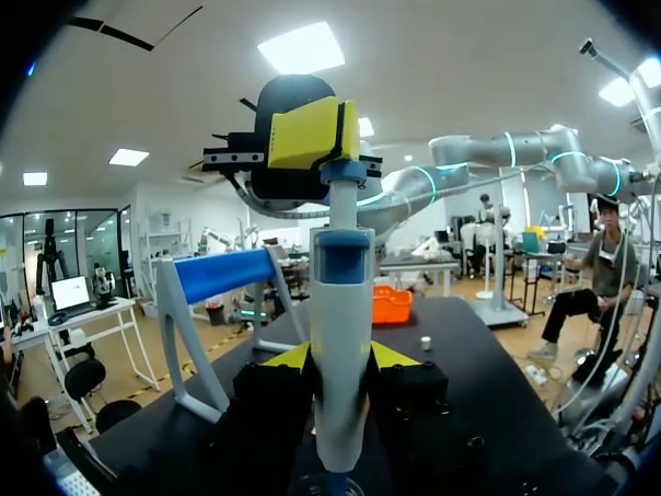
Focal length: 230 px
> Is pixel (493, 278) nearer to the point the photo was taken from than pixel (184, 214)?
Yes
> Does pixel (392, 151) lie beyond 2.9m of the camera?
Yes
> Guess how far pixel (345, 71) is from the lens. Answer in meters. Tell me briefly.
Depth: 1.80m.
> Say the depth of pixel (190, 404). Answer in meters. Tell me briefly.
About 0.29m from the camera.
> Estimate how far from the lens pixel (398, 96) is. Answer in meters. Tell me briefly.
2.25m or so.
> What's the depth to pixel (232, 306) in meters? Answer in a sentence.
Pixel (232, 306) sits about 3.27m away.
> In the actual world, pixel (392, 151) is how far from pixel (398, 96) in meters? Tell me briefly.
roughly 1.78m
